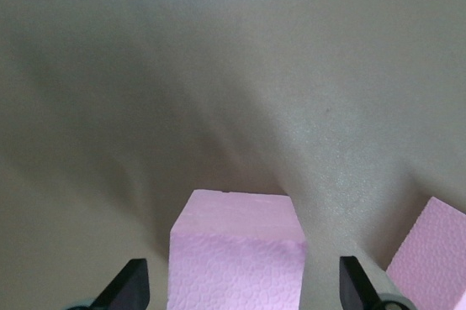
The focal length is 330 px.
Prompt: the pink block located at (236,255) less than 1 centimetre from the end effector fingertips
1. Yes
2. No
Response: 2

